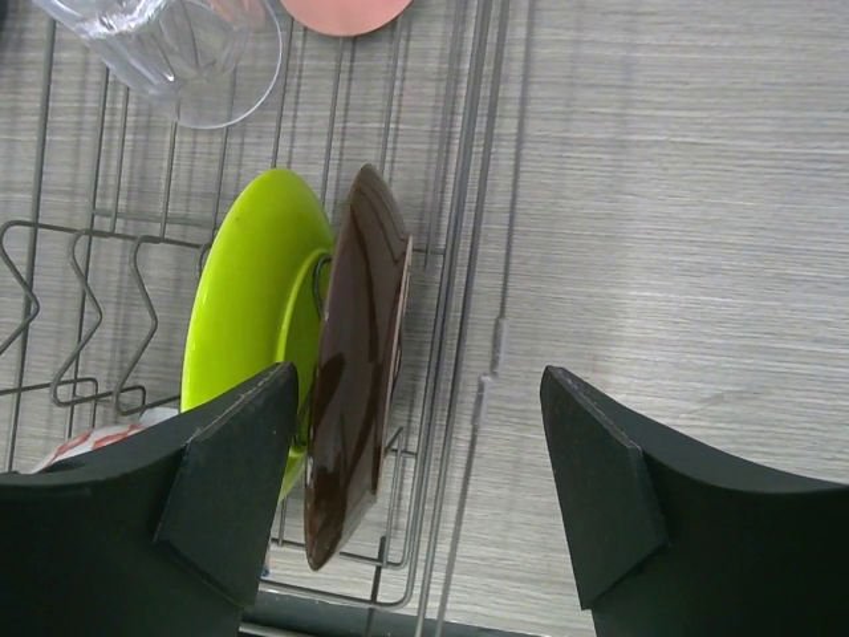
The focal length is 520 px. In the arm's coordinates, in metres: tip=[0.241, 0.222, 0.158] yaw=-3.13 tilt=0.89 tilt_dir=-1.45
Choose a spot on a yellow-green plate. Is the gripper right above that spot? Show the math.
Yellow-green plate: at (255, 312)
Going straight down, the gripper lands at: (456, 351)
Gap right in the image: about -0.065 m
Gap up in the image: about 0.020 m
Image right, in the arm's axes = (cos(yaw), sin(yaw)) = (cos(-3.13), sin(-3.13)) = (-1.000, -0.012)
Image up, in the arm's axes = (-sin(yaw), cos(yaw)) = (0.012, -1.000)
Move = gap right * image right + gap up * image up = -0.065 * (-1.000, -0.012) + 0.020 * (0.012, -1.000) = (0.065, -0.019) m
Goal = tip + move = (0.241, 0.222) + (0.065, -0.019) = (0.306, 0.203) m
Distance to move = sqrt(0.065^2 + (-0.019)^2) = 0.068 m
Lined up (within 0.02 m)? 0.068 >= 0.02, so no
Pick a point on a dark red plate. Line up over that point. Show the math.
Dark red plate: at (369, 271)
Going straight down, the gripper lands at: (456, 351)
Gap right in the image: about -0.020 m
Gap up in the image: about 0.034 m
Image right, in the arm's axes = (cos(yaw), sin(yaw)) = (cos(-3.13), sin(-3.13)) = (-1.000, -0.012)
Image up, in the arm's axes = (-sin(yaw), cos(yaw)) = (0.012, -1.000)
Move = gap right * image right + gap up * image up = -0.020 * (-1.000, -0.012) + 0.034 * (0.012, -1.000) = (0.020, -0.034) m
Goal = tip + move = (0.241, 0.222) + (0.020, -0.034) = (0.261, 0.188) m
Distance to move = sqrt(0.020^2 + (-0.034)^2) = 0.039 m
Lined up before the move (within 0.02 m)? 0.039 >= 0.02, so no
